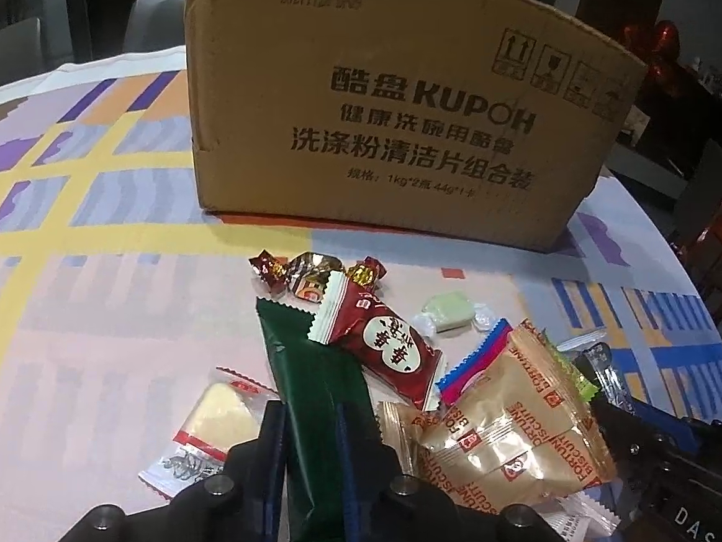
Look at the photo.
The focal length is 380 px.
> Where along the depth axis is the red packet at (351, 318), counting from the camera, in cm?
14.4 centimetres
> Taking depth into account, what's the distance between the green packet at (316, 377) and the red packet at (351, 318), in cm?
2.9 centimetres
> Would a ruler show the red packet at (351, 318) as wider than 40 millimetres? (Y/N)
N
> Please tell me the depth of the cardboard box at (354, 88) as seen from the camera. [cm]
14.6 centimetres
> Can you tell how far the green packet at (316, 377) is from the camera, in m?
0.128 metres
